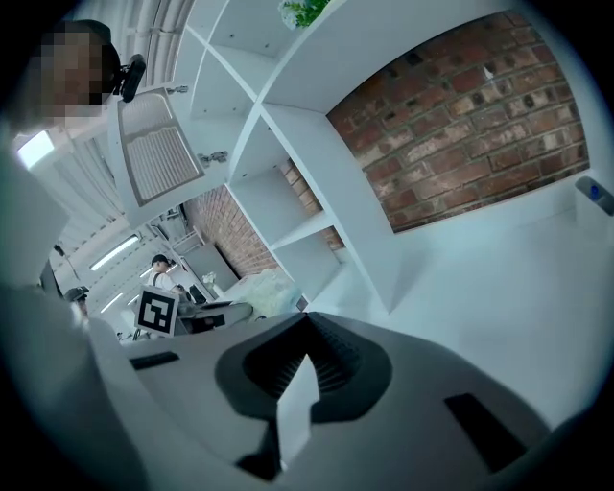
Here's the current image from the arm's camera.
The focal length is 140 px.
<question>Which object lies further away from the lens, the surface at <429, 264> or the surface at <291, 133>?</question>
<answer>surface at <429, 264></answer>
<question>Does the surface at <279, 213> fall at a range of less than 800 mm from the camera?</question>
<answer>Yes.</answer>
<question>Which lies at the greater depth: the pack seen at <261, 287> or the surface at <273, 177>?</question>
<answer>surface at <273, 177></answer>
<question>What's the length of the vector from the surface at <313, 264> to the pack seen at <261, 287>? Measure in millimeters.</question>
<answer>296</answer>
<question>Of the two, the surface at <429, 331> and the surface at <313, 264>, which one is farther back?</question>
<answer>surface at <313, 264></answer>
